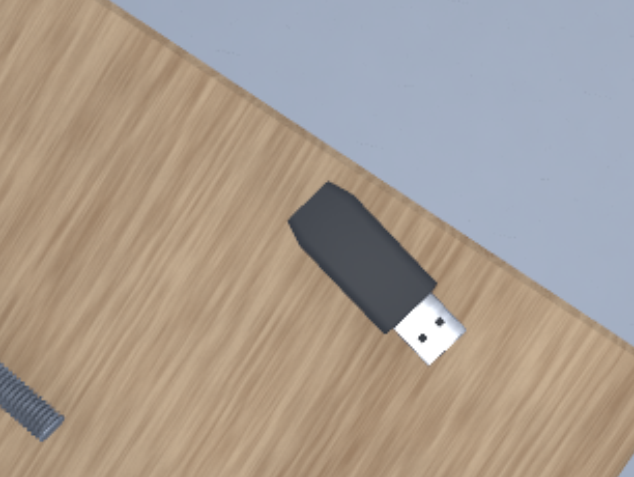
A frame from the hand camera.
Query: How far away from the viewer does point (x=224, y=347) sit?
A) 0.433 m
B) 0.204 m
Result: B)
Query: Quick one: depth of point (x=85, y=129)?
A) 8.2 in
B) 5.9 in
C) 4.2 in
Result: A)
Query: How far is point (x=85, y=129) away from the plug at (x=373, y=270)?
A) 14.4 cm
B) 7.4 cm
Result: B)
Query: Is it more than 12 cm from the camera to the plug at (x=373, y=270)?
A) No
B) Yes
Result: B)
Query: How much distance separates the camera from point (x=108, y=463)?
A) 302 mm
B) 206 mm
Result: B)
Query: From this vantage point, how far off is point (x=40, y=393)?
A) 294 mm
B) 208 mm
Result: B)
